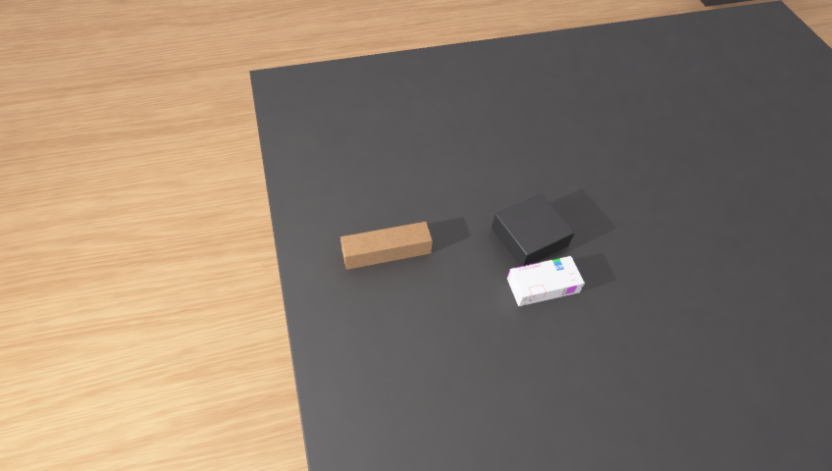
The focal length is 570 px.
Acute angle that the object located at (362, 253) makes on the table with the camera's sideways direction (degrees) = 14°
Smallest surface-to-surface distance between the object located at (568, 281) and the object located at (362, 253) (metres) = 0.106 meters
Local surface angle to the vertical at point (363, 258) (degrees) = 1°
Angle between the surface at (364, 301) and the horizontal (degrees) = 0°
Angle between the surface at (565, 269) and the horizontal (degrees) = 0°
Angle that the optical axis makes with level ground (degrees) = 55°
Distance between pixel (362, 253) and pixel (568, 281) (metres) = 0.264 meters
